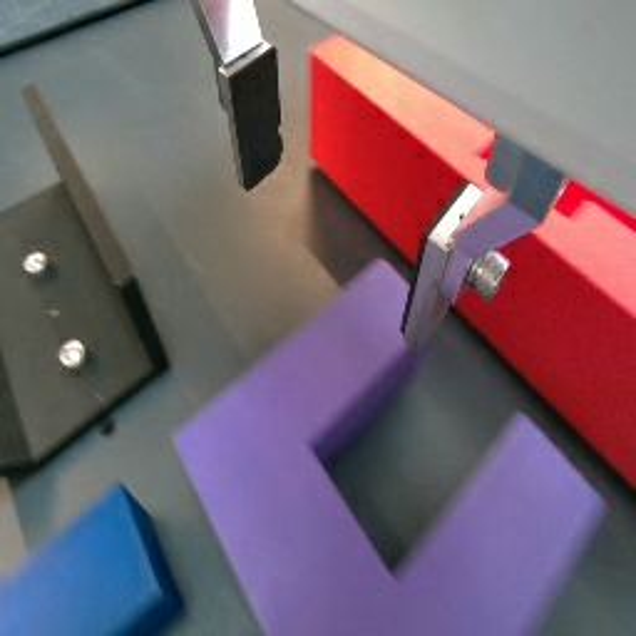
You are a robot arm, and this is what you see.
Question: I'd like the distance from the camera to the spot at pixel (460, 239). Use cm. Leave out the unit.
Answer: 10.8

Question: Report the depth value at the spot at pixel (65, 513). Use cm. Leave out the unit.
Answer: 14.6

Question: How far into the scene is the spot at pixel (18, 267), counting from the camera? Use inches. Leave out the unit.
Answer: 7.6

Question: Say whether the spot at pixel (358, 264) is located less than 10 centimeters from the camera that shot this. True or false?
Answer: false

